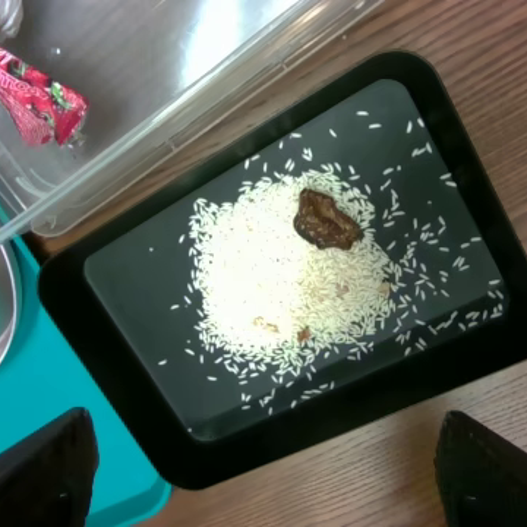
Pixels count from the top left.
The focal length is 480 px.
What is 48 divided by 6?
48 divided by 6 is 8.
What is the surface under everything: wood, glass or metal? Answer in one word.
Wood
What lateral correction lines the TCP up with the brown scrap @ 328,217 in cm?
Right: 3.7 centimetres.
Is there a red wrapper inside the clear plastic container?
Yes, a red wrapper is in the clear container.
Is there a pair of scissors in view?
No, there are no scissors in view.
